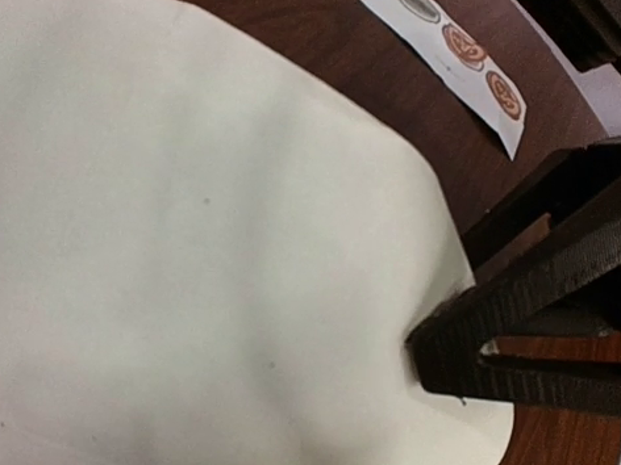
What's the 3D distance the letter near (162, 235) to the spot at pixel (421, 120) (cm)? 12.1 centimetres
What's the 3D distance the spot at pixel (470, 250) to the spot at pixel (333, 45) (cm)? 9.8 centimetres
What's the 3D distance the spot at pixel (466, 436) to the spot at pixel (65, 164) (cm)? 14.5 centimetres
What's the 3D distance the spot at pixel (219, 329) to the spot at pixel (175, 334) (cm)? 1.2 centimetres
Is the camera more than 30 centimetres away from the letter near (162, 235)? No
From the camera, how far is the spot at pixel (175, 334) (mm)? 100 millimetres
